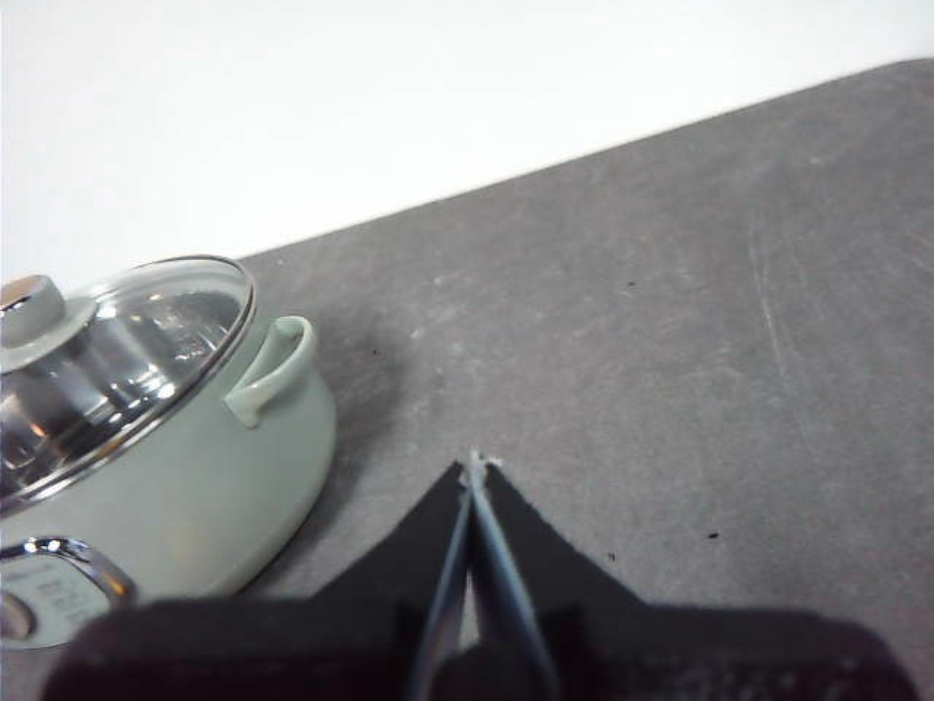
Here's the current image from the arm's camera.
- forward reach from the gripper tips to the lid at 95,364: 32.6 centimeters
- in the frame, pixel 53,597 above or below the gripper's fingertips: below
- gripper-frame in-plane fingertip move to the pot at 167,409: left: 15.6 centimeters, down: 7.6 centimeters
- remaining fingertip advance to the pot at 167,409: 18.3 centimeters
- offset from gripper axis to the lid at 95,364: left: 27.5 centimeters, down: 11.1 centimeters
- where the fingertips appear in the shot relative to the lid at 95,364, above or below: below
